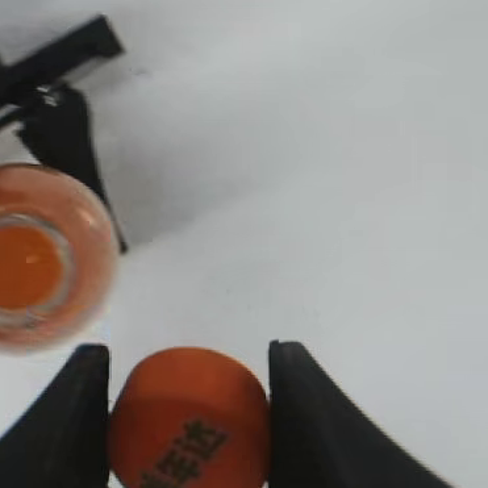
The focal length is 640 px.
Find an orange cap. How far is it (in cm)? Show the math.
Pixel: (191, 432)
Edges: (108, 434), (268, 434)
Size in pixels = 268 − 108 = 160 px
Physical size ≈ 2.7 cm
Depth = focal length × physical size ÷ size in pixels = 640 × 2.7 ÷ 160 = 10.8 cm
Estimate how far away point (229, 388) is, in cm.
10.8
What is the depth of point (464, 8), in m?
0.438
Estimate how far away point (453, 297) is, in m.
0.442
